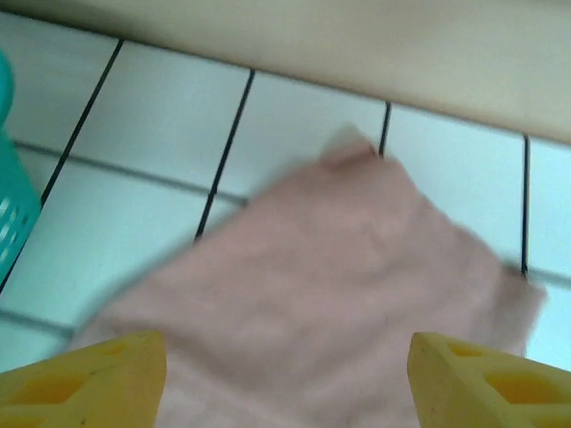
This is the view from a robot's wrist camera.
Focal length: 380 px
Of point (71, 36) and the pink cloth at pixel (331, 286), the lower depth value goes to the pink cloth at pixel (331, 286).
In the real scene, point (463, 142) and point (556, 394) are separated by 22.6 cm, point to point.
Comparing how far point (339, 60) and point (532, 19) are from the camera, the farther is point (339, 60).
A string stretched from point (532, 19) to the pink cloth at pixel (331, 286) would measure 17.5 cm.
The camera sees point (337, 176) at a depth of 24.7 cm.
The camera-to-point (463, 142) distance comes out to 26.2 cm.
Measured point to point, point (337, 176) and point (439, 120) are 8.7 cm apart.
